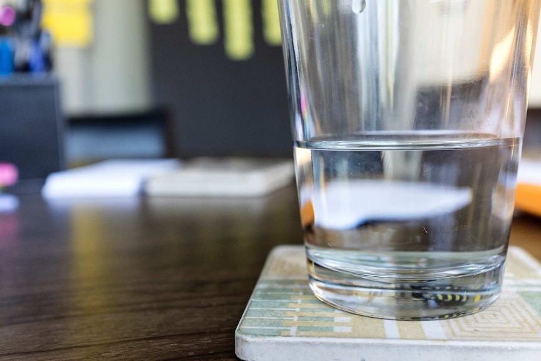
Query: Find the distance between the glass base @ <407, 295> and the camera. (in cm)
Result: 23.6
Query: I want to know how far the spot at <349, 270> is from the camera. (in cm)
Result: 24.2
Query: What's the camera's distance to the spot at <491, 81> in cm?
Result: 23.4
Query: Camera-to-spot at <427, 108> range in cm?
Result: 23.3
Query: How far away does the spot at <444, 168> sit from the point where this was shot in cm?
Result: 23.7
